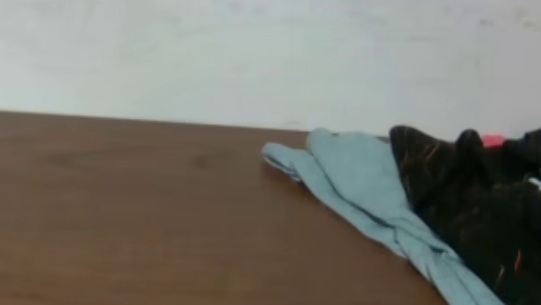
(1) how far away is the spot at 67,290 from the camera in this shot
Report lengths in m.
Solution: 0.349
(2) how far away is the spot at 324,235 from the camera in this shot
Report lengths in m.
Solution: 0.448
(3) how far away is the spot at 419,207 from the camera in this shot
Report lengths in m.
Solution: 0.465
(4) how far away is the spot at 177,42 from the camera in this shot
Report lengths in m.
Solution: 0.582
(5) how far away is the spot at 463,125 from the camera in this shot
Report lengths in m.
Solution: 0.651
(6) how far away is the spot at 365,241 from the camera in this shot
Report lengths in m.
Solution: 0.450
